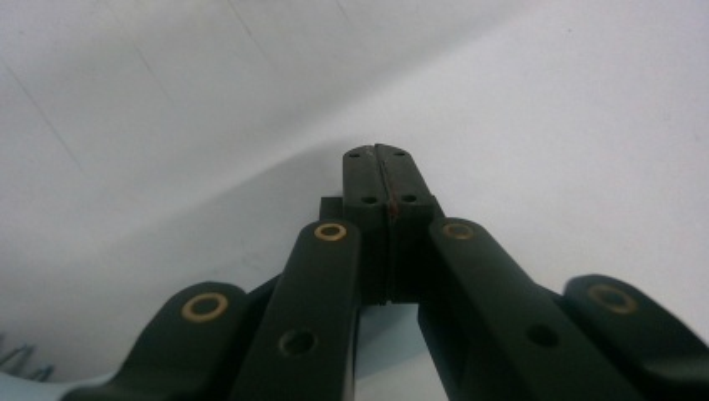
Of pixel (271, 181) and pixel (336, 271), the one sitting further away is pixel (271, 181).
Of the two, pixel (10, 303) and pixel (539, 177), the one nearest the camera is pixel (10, 303).
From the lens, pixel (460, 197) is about 12.5cm away.
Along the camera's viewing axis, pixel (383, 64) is 12.1cm out.
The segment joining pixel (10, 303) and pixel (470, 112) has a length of 14.5cm.
